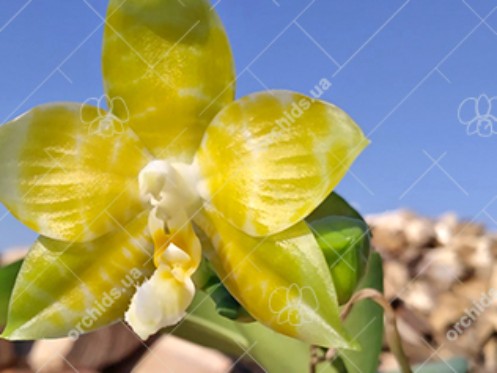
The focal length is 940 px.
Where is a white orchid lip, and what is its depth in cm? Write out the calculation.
Pixel: (167, 246)
Edges: (158, 331), (176, 162)
Apparent size = sqrt((176 - 158)**2 + (331 - 162)**2) = 170 px
Actual size ~ 2.9 cm
Distance from the camera = focal length * actual size / apparent size = 940 * 2.9 / 170 = 16.0 cm
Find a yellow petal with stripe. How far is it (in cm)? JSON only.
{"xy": [165, 59], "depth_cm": 16.4}
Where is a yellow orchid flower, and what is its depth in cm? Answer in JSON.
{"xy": [170, 180], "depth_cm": 16.3}
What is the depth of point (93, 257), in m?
0.17
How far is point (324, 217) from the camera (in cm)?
16.0
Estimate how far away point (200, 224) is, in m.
0.17
